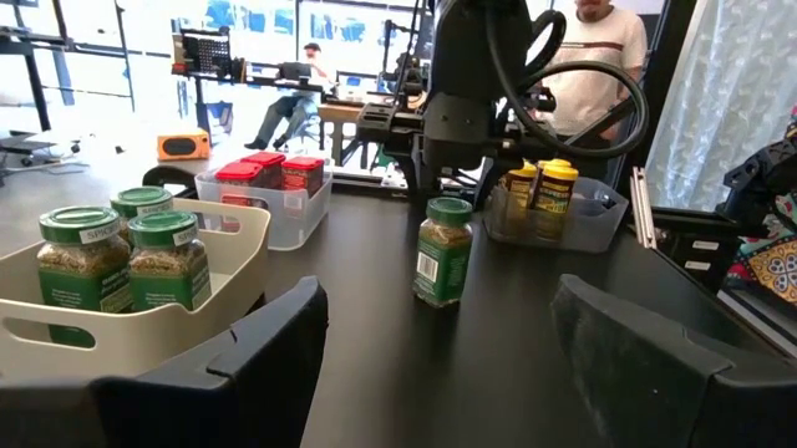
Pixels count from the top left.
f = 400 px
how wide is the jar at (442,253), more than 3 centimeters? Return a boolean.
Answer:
true
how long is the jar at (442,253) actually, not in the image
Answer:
The longest side of the jar at (442,253) is approximately 11.8 centimeters.
